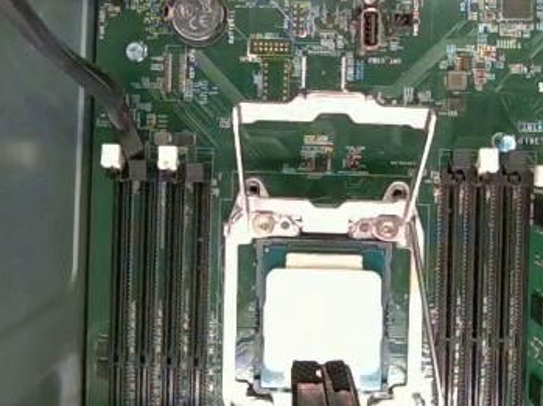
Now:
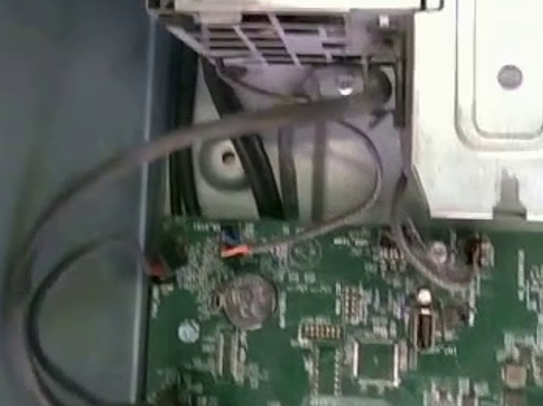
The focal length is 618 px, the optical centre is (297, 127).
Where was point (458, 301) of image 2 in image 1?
[402, 11]
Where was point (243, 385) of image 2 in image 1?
[192, 100]
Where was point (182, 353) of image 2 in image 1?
[131, 74]
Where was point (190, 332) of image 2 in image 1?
[138, 51]
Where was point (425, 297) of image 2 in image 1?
out of view
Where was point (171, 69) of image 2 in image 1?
out of view
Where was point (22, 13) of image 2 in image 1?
out of view
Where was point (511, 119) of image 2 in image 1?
out of view
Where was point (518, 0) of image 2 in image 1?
out of view
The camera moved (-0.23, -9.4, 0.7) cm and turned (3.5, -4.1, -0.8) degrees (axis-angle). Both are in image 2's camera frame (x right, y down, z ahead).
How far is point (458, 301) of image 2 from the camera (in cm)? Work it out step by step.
Match in image 1: (402, 11)
Lens distortion: small
Corrected for the turn = (402, 11) rotated by (-3.5, 4.1, 0.8) degrees = (448, 50)
Shift in y = 50 - 301 = -251 px
Pixels from centre = 50 - 127 = -77 px
Depth = (focal length · move down - pixels from centre · move ahead) / shift = (618 · (-9.4) - (-77) · 0.7) / (-251) = (-5809.2 - (-53.9)) / (-251) = -5755.3 / (-251) = 22.9 cm
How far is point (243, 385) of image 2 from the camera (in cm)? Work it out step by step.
Match in image 1: (192, 100)
Lens distortion: small
Corrected for the turn = (192, 100) rotated by (-3.5, 4.1, 0.8) degrees = (237, 137)
Shift in y = 137 - 385 = -248 px
Pixels from centre = 137 - 127 = 10 px
Depth = (focal length · move down - pixels from centre · move ahead) / shift = (618 · (-9.4) - 10 · 0.7) / (-248) = (-5809.2 - 7) / (-248) = -5816.2 / (-248) = 23.5 cm
